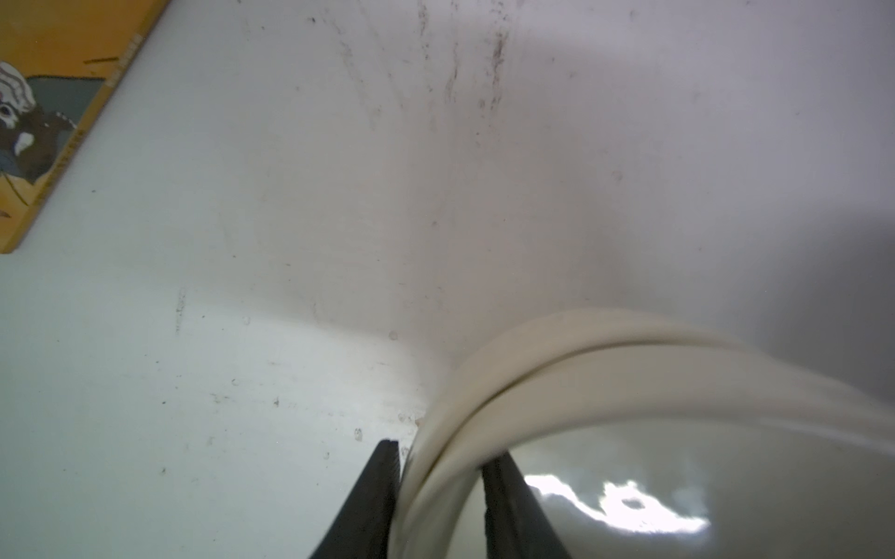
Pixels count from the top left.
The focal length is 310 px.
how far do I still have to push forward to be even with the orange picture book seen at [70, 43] 70 mm.
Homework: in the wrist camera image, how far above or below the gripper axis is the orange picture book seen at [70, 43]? 106 mm up.
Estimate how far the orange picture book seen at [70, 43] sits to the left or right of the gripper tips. 130 mm left.
